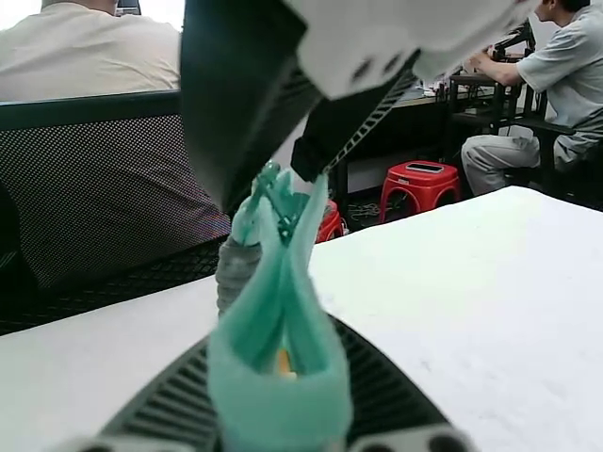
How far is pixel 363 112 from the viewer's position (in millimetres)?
132

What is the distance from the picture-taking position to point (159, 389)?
9.0cm

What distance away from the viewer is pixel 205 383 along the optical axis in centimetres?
9.1

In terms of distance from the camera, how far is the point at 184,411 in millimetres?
85

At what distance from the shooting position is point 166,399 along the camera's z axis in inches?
3.44

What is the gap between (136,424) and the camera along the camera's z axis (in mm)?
82
